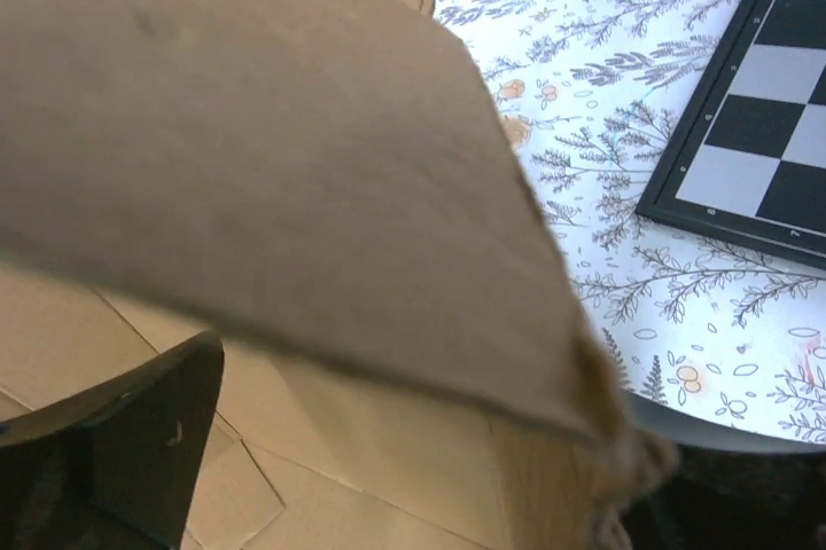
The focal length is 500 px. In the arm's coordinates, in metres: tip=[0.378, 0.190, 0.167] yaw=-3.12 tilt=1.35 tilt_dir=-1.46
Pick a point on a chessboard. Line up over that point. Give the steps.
Chessboard: pixel (741, 188)
Where the gripper would land: (466, 425)
Error right in the image ≈ 0.157 m
Error up in the image ≈ 0.104 m
Image right, in the arm's axes = (cos(yaw), sin(yaw)) = (cos(-3.12), sin(-3.12)) = (-1.000, -0.022)
Image up, in the arm's axes = (-sin(yaw), cos(yaw)) = (0.022, -1.000)
Move = error right * image right + error up * image up = 0.157 * (-1.000, -0.022) + 0.104 * (0.022, -1.000) = (-0.155, -0.107) m
Goal = tip + move = (0.378, 0.190) + (-0.155, -0.107) = (0.223, 0.083) m
Distance to move = sqrt((-0.155)^2 + (-0.107)^2) = 0.188 m
Lined up before the move (within 0.02 m)? 0.188 >= 0.02, so no
